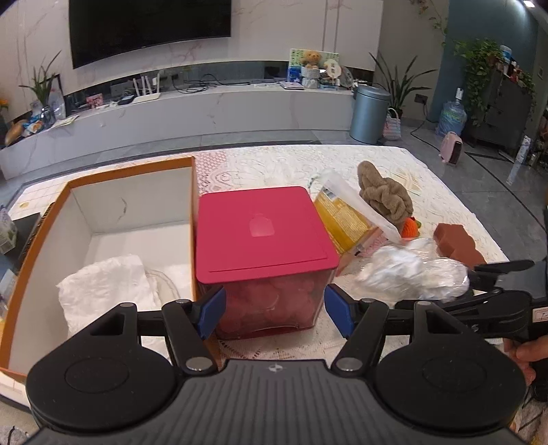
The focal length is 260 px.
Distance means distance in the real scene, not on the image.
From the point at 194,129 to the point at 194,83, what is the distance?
392 millimetres

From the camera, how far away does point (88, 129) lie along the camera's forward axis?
4.496 ft

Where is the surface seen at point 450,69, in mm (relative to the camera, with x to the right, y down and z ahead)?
(1733, -1567, 1717)

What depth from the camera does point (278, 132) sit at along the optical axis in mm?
1710

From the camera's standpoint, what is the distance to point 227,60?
1.527m

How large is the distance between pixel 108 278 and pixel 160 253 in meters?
0.111

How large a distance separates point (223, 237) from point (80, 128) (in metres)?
1.904

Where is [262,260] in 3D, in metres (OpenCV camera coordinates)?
(-0.011, 0.026, 0.207)

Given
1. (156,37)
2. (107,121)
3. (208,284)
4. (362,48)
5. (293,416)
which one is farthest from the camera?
(362,48)

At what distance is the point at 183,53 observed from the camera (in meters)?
1.412

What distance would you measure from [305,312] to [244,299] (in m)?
0.077

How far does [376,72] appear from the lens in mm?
1750

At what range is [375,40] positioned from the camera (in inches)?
60.53

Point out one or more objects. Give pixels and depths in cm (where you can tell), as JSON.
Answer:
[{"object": "patterned cloth", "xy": [274, 164], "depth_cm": 56.0}, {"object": "open orange cardboard box", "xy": [191, 205]}, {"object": "red-lidded box", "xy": [263, 236], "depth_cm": 22.6}, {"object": "yellow-and-white bag", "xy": [346, 219], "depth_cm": 32.1}]

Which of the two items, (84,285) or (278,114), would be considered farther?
(278,114)

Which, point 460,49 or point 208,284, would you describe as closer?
point 208,284

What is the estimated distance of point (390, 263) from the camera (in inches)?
8.55

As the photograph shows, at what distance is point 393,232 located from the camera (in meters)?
0.312
